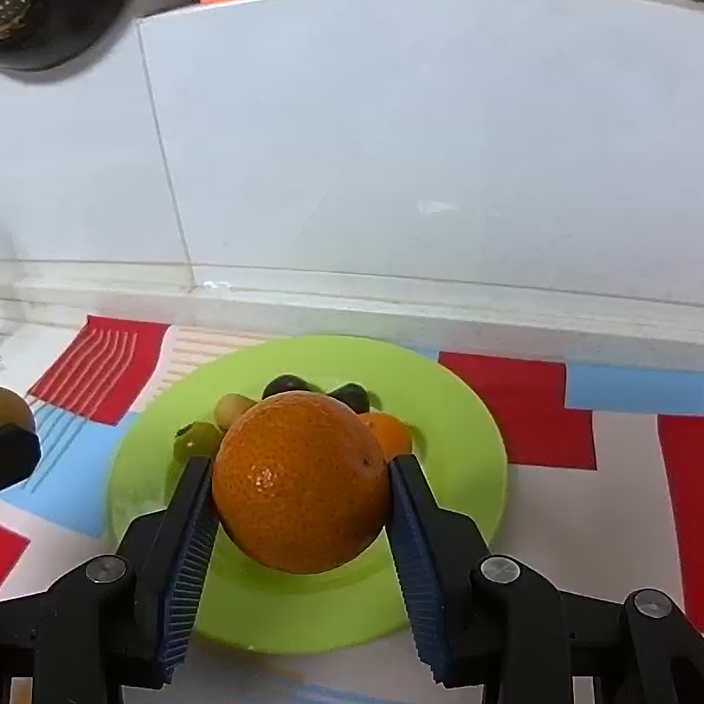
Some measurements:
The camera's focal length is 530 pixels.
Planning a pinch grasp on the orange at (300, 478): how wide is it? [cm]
~3.6cm.
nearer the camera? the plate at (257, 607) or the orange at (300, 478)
The orange.
